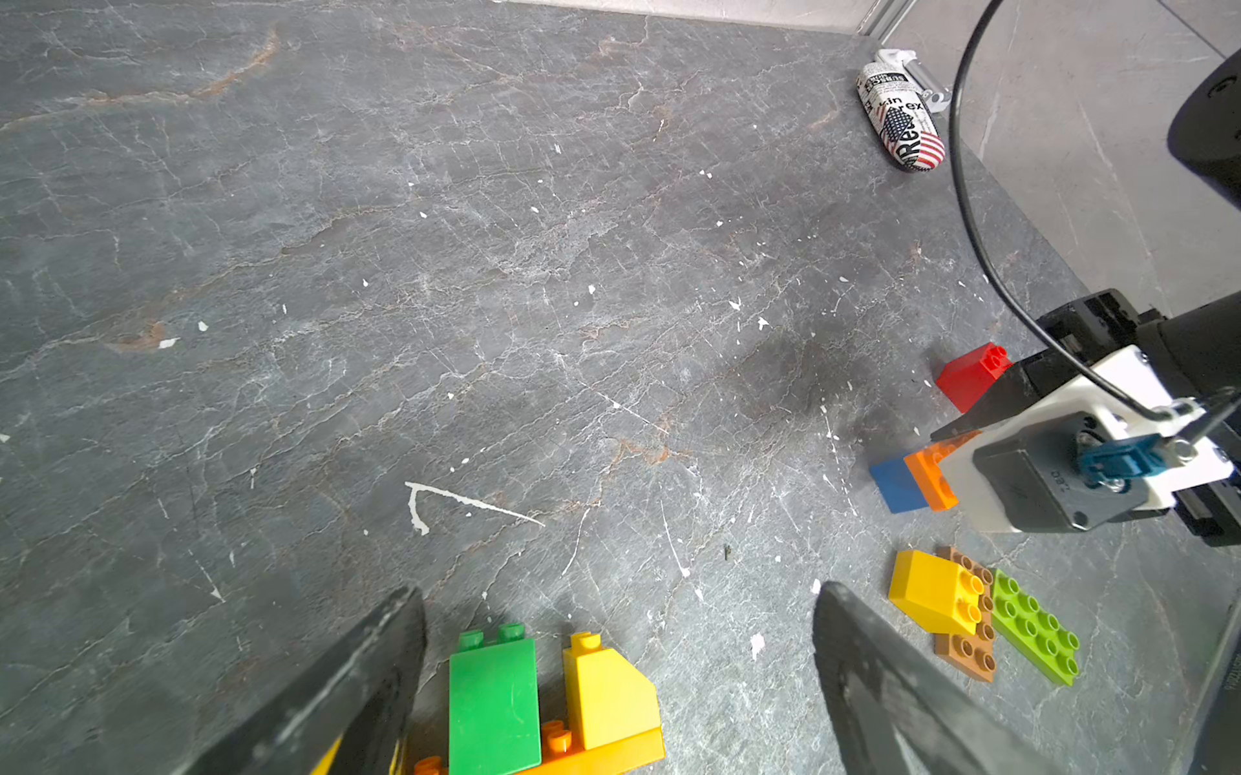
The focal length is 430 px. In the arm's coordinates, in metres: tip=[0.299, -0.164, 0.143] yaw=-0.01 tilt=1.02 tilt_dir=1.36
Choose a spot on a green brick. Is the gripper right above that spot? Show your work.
Green brick: at (493, 673)
Where the gripper would land: (536, 625)
Gap right in the image ≈ -0.020 m
Gap up in the image ≈ -0.015 m
Image right, in the arm's axes = (cos(yaw), sin(yaw)) = (cos(-0.01), sin(-0.01)) = (1.000, -0.010)
Image up, in the arm's axes = (-sin(yaw), cos(yaw)) = (0.010, 1.000)
Move = gap right × image right + gap up × image up = -0.020 × (1.000, -0.010) + (-0.015) × (0.010, 1.000) = (-0.020, -0.015) m
New position = tip + move = (0.299, -0.164) + (-0.020, -0.015) = (0.279, -0.179) m
Length of the move = √((-0.020)² + (-0.015)²) = 0.025 m
Lined up (within 0.02 m)? 0.025 ≥ 0.02, so no
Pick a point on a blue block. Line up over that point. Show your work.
Blue block: at (898, 488)
Where the gripper would land: (536, 625)
Gap right in the image ≈ 0.221 m
Gap up in the image ≈ 0.071 m
Image right, in the arm's axes = (cos(yaw), sin(yaw)) = (cos(-0.01), sin(-0.01)) = (1.000, -0.010)
Image up, in the arm's axes = (-sin(yaw), cos(yaw)) = (0.010, 1.000)
Move = gap right × image right + gap up × image up = 0.221 × (1.000, -0.010) + 0.071 × (0.010, 1.000) = (0.222, 0.069) m
New position = tip + move = (0.299, -0.164) + (0.222, 0.069) = (0.521, -0.095) m
Length of the move = √(0.222² + 0.069²) = 0.232 m
Lined up already (within 0.02 m)? 0.232 ≥ 0.02, so no
